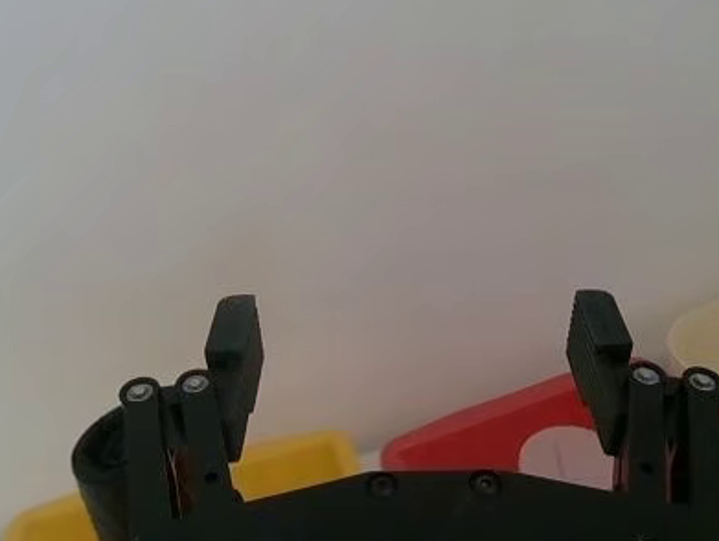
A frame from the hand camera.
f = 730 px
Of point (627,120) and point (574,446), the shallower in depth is point (574,446).
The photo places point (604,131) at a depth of 0.437 metres.
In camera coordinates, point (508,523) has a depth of 0.106 metres.
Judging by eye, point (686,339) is 0.486 metres from the camera.
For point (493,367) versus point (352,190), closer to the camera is point (352,190).
